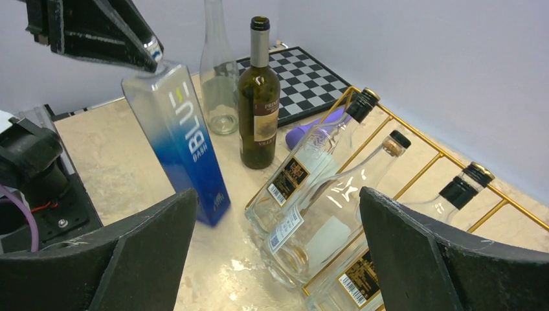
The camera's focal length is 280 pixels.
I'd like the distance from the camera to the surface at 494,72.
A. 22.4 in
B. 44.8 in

A. 22.4 in

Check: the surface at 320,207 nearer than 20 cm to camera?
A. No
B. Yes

A. No

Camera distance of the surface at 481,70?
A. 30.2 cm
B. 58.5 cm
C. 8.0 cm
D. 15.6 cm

B. 58.5 cm

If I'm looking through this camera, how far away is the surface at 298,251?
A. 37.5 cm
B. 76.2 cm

A. 37.5 cm

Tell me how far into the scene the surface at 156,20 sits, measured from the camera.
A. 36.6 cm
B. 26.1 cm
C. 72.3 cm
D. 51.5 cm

C. 72.3 cm

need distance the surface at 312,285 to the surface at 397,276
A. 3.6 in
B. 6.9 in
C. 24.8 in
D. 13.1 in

D. 13.1 in

